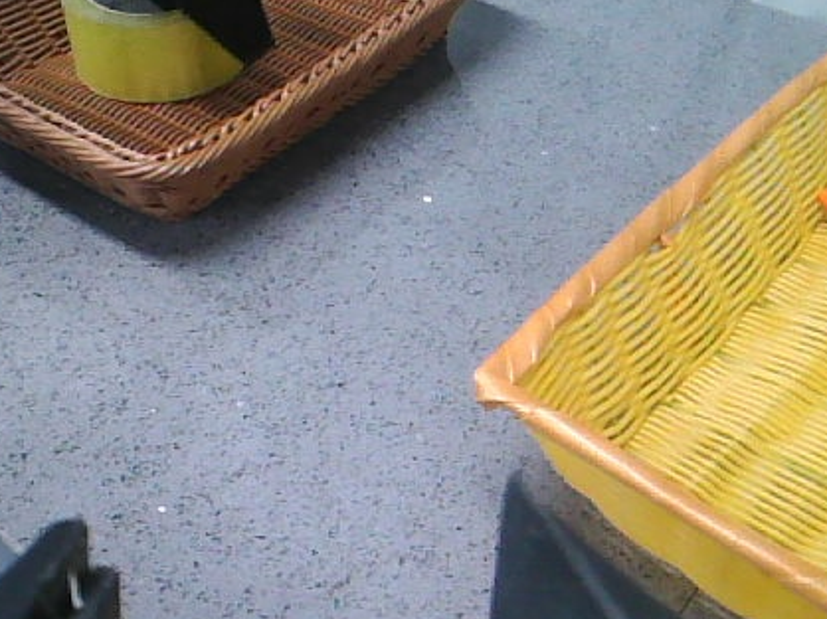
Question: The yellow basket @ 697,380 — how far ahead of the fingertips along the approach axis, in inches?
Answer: Still 11.3in.

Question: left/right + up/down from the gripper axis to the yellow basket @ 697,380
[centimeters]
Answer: It's 17.4cm to the right and 10.2cm down.

